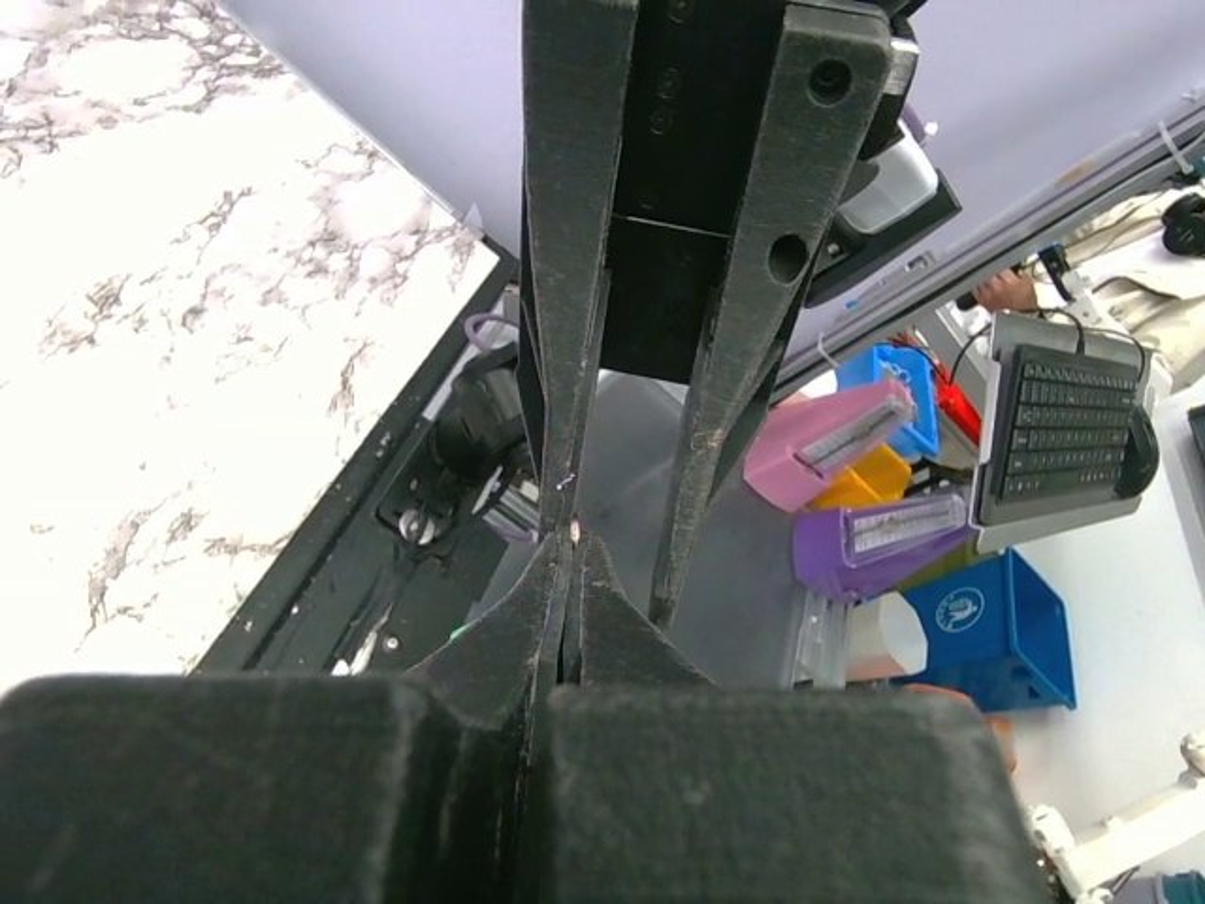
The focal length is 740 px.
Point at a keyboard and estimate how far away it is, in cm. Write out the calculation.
Position in the image: (1064, 409)
Opposite edges: (1050, 499), (1075, 354)
Apparent span = sqrt((1075 - 1050)^2 + (499 - 354)^2) = 147 px
Physical span: about 13.1 cm
Distance from the camera = focal length * physical span / apparent span = 740 * 13.1 / 147 = 65.9 cm
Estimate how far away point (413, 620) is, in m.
0.58
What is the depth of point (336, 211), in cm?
68.8
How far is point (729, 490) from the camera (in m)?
0.90
